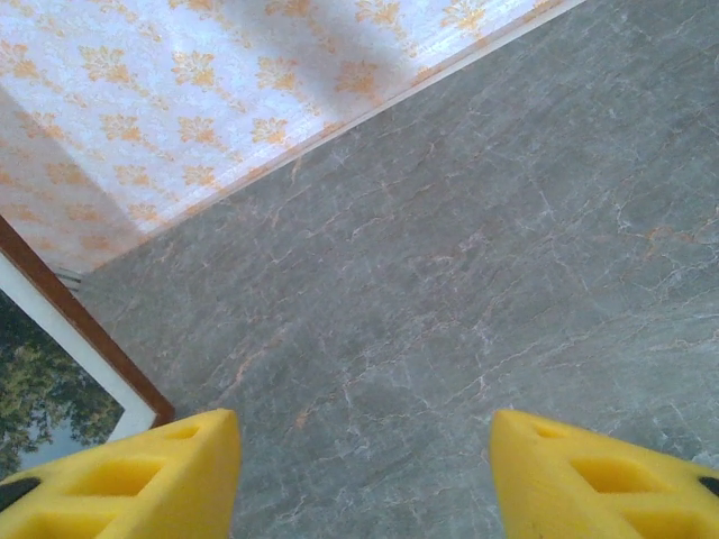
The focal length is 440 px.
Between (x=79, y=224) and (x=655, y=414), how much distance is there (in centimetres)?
82.2

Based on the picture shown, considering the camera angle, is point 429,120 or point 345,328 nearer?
point 345,328

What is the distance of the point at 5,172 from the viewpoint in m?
0.61

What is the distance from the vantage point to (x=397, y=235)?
1.521 feet

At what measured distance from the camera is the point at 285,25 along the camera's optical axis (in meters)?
0.46

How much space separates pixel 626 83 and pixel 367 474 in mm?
415

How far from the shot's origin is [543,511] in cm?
6.9

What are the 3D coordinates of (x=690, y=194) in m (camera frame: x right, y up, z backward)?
(0.245, 0.053, -0.326)

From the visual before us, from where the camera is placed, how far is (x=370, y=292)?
0.46 meters

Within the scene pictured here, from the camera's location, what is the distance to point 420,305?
16.55 inches

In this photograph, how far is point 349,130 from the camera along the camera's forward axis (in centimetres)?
55.9

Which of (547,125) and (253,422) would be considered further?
(253,422)

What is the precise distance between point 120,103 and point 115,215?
24.7 cm

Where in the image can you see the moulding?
(79, 309)

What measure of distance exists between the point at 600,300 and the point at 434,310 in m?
0.14

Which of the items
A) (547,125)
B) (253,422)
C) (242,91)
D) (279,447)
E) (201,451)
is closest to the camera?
(201,451)

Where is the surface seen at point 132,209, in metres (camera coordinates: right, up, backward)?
(-0.377, 0.092, -0.710)

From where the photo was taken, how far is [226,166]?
64.4cm
